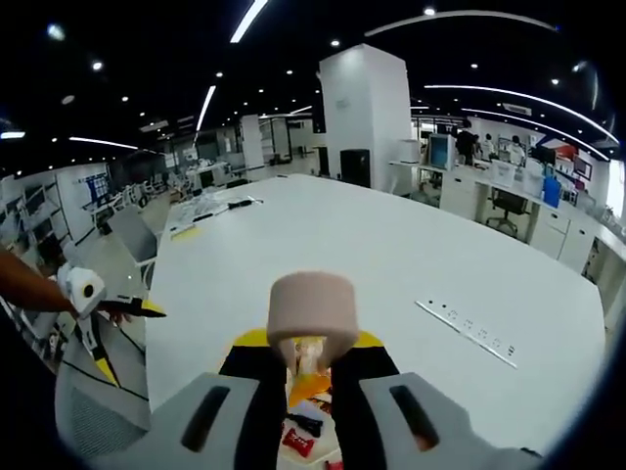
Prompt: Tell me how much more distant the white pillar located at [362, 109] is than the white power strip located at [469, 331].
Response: 2.1 m

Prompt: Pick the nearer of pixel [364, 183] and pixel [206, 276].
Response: pixel [206, 276]

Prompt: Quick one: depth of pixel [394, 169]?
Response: 2.9 m

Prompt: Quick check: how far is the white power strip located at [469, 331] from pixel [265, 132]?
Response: 6.8 m

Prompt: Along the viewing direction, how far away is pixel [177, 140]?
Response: 5.4 m

